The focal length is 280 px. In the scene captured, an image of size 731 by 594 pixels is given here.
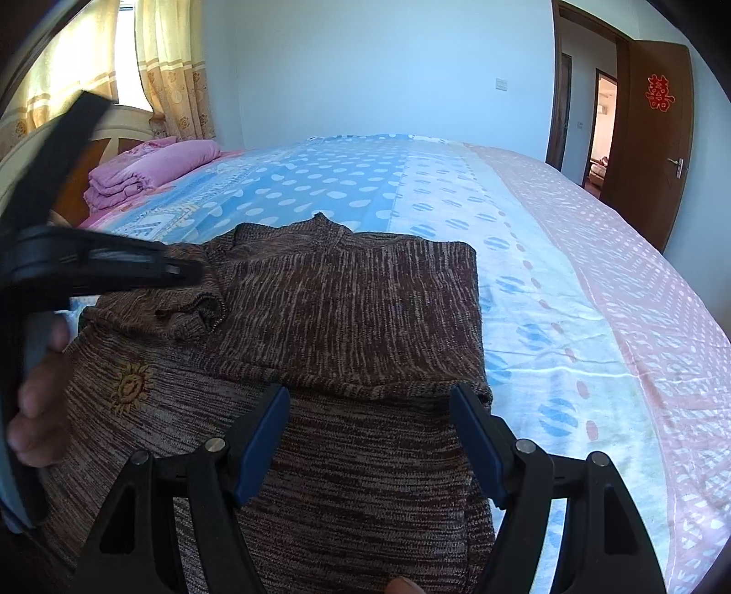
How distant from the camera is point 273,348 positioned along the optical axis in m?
0.180

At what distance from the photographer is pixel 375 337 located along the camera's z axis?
0.187m

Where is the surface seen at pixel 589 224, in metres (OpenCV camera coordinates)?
(0.405, -0.166, 0.377)

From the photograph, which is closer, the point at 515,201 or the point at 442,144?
the point at 515,201

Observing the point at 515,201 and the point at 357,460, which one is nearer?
the point at 357,460

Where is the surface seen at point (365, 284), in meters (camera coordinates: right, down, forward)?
(-0.002, -0.024, 0.226)

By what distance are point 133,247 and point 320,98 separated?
2.249m

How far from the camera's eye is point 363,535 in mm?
98

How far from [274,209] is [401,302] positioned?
0.307 metres

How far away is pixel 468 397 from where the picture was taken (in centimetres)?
9.5

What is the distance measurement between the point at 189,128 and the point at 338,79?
1115 millimetres

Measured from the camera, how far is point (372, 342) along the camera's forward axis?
0.605ft

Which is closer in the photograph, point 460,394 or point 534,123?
point 460,394

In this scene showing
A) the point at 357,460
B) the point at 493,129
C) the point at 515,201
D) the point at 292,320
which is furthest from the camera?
the point at 493,129

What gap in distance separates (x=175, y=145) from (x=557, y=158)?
407.4 centimetres

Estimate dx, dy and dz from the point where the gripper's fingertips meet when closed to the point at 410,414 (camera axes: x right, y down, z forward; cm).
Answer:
(2.1, 1.8, 1.7)

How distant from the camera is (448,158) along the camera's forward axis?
673 millimetres

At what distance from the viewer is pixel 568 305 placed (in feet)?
0.712

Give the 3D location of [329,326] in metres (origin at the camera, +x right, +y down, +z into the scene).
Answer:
(-0.027, 0.008, 0.194)

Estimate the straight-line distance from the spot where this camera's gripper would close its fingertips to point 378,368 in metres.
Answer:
0.039

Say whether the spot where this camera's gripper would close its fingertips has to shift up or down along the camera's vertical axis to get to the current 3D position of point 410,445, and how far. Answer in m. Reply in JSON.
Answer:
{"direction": "down", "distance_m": 0.031}

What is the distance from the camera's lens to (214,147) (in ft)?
3.405

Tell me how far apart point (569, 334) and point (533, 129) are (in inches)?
86.93

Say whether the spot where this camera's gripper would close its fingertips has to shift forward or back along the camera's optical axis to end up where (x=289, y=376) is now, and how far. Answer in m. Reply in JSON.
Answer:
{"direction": "forward", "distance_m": 0.031}

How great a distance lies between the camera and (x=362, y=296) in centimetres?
21.4

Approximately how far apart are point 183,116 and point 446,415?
1.887m

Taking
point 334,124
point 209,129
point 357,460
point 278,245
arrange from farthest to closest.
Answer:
1. point 334,124
2. point 209,129
3. point 278,245
4. point 357,460
